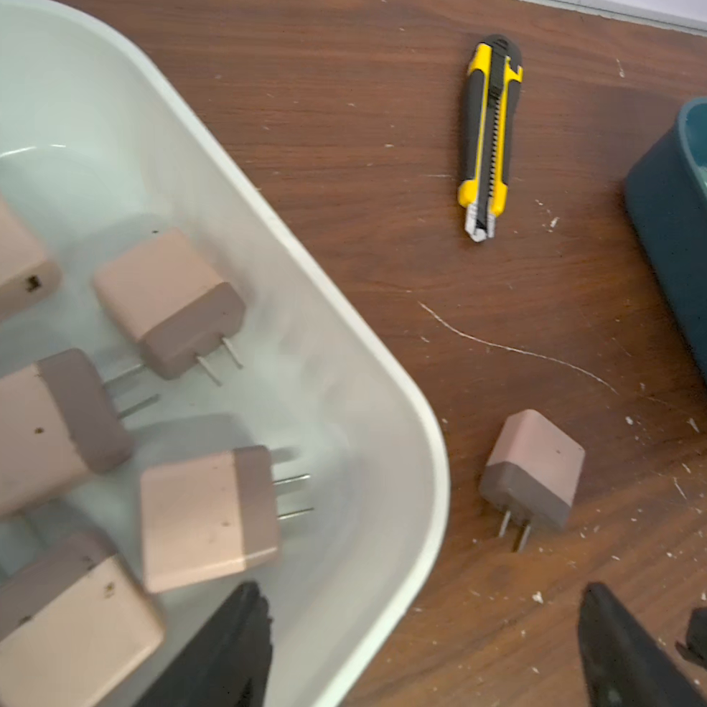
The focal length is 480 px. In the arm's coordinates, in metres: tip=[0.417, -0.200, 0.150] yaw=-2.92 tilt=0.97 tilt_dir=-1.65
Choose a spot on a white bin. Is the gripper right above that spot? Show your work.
White bin: at (367, 386)
Where the gripper would land: (294, 575)
Error right in the picture ~ 0.013 m
Error up in the picture ~ 0.063 m
Picture right, in the arm's axes = (cos(yaw), sin(yaw)) = (cos(-2.92), sin(-2.92)) = (-0.976, -0.220)
Picture up, in the arm's axes = (-sin(yaw), cos(yaw)) = (0.220, -0.976)
Move = error right * picture right + error up * picture up = 0.013 * (-0.976, -0.220) + 0.063 * (0.220, -0.976) = (0.001, -0.064) m
Goal = tip + move = (0.417, -0.200) + (0.001, -0.064) = (0.418, -0.264) m
Length of the move = sqrt(0.001**2 + (-0.064)**2) = 0.064 m
Lined up (within 0.02 m)? 0.064 >= 0.02, so no
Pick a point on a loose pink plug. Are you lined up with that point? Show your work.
Loose pink plug: at (536, 472)
Where the gripper would land: (294, 575)
Error right in the picture ~ 0.109 m
Error up in the picture ~ 0.041 m
Picture right, in the arm's axes = (cos(yaw), sin(yaw)) = (cos(-2.92), sin(-2.92)) = (-0.976, -0.220)
Picture up, in the arm's axes = (-sin(yaw), cos(yaw)) = (0.220, -0.976)
Move = error right * picture right + error up * picture up = 0.109 * (-0.976, -0.220) + 0.041 * (0.220, -0.976) = (-0.097, -0.064) m
Goal = tip + move = (0.417, -0.200) + (-0.097, -0.064) = (0.320, -0.264) m
Length of the move = sqrt((-0.097)**2 + (-0.064)**2) = 0.116 m
Lined up (within 0.02 m)? 0.116 >= 0.02, so no
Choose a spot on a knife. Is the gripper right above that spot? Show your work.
Knife: at (488, 133)
Where the gripper would land: (294, 575)
Error right in the picture ~ 0.099 m
Error up in the picture ~ 0.245 m
Picture right, in the arm's axes = (cos(yaw), sin(yaw)) = (cos(-2.92), sin(-2.92)) = (-0.976, -0.220)
Picture up, in the arm's axes = (-sin(yaw), cos(yaw)) = (0.220, -0.976)
Move = error right * picture right + error up * picture up = 0.099 * (-0.976, -0.220) + 0.245 * (0.220, -0.976) = (-0.043, -0.261) m
Goal = tip + move = (0.417, -0.200) + (-0.043, -0.261) = (0.374, -0.461) m
Length of the move = sqrt((-0.043)**2 + (-0.261)**2) = 0.265 m
Lined up (within 0.02 m)? 0.265 >= 0.02, so no
